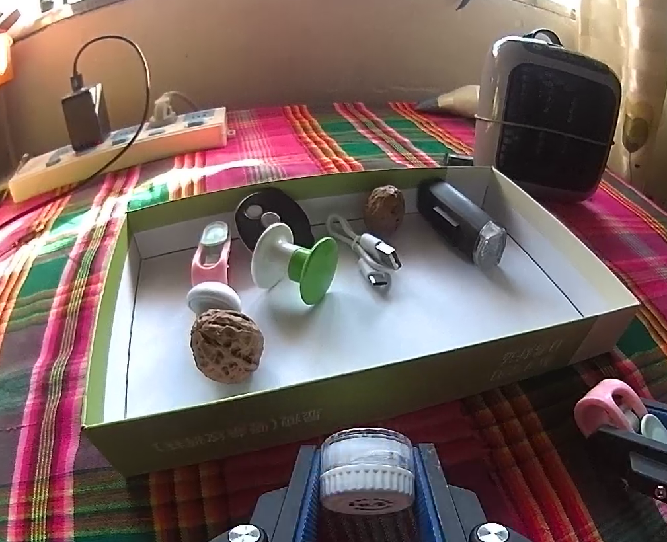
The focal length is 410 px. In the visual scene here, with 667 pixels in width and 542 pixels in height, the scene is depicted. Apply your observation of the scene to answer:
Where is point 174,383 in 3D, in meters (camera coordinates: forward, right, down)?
(0.160, -0.069, 0.045)

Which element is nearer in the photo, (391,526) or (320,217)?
(391,526)

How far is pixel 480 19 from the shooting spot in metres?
0.519

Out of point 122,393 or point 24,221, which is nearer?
point 122,393

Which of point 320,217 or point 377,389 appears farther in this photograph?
point 320,217

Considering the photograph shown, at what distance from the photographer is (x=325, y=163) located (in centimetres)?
34.2

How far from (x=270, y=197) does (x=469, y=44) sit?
1.671ft

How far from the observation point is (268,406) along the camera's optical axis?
0.117 metres

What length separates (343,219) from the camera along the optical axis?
23.6 centimetres

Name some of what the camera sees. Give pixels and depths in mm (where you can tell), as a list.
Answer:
- green-and-white spool (292, 264): 187 mm
- charger (83, 118): 346 mm
- pink clip (211, 254): 203 mm
- dark torch (460, 223): 223 mm
- white cable (367, 256)
- white ribbed lid (365, 471): 92 mm

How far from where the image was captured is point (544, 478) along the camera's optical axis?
125 mm

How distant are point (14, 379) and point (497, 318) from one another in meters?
0.256

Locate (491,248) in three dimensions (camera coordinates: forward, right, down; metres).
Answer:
(0.214, 0.087, -0.015)

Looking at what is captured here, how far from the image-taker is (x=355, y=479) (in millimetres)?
91

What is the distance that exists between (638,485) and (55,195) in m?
0.480

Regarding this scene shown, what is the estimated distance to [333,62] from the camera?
1.772 ft

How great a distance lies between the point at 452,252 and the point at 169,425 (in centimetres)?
18.4

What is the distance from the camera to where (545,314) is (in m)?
0.195
